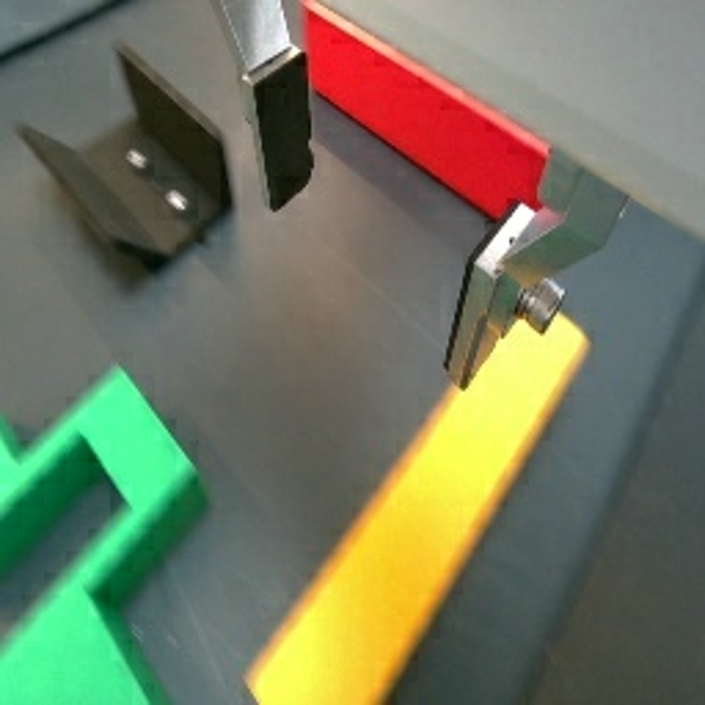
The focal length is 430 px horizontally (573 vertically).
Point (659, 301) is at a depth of 28.5cm.
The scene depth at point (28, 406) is 24.2cm.
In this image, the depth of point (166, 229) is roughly 29.6cm.
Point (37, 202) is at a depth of 31.2cm.
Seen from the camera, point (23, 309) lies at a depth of 27.1cm.
